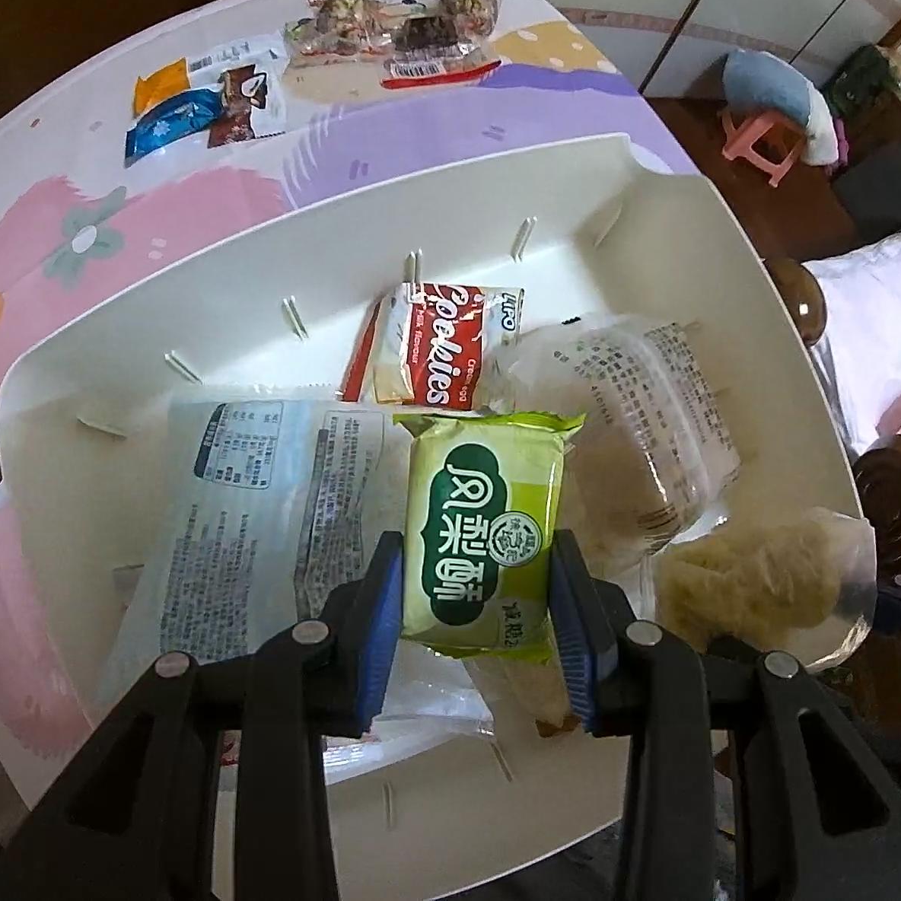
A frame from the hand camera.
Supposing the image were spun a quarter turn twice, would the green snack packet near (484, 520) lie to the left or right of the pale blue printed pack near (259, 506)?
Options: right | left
left
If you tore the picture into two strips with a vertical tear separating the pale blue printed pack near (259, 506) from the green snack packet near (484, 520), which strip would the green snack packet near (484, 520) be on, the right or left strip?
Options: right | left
right
